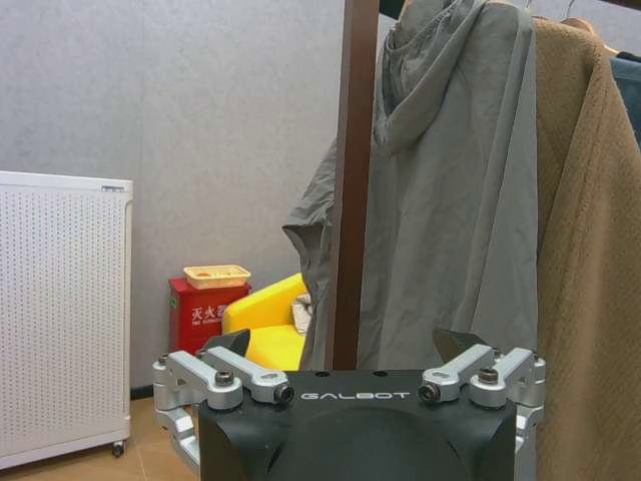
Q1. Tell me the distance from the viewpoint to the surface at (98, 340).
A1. around 149.9 cm

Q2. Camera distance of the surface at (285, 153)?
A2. around 222.9 cm

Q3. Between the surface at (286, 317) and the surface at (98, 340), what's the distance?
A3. around 79.6 cm

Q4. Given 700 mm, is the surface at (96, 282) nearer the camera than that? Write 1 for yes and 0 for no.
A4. 0

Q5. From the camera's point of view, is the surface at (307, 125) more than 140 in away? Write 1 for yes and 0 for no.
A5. 0

